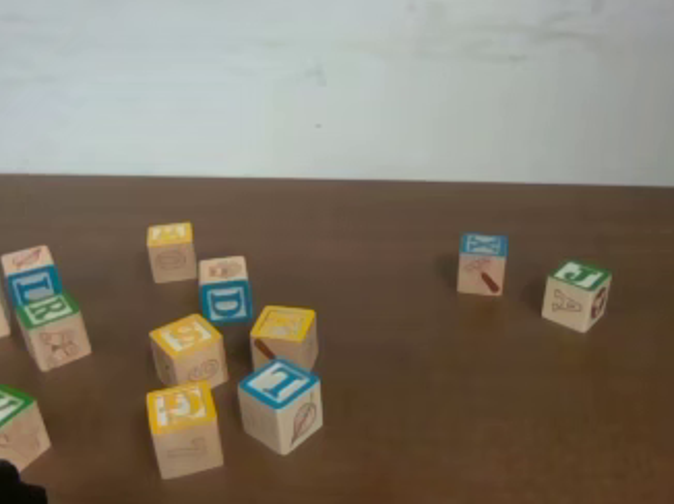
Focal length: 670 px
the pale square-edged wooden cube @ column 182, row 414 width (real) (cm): 3.0
